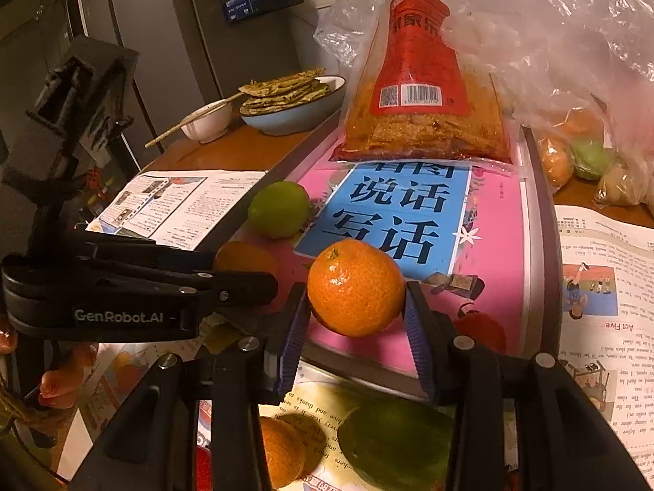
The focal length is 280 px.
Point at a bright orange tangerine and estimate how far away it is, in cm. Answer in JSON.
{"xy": [356, 288], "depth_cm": 9.8}
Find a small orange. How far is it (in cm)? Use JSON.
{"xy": [281, 451], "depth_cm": 8.5}
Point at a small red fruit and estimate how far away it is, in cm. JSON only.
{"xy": [482, 327], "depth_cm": 10.9}
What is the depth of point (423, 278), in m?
0.166
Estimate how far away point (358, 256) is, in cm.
10.5
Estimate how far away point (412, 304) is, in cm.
9.9
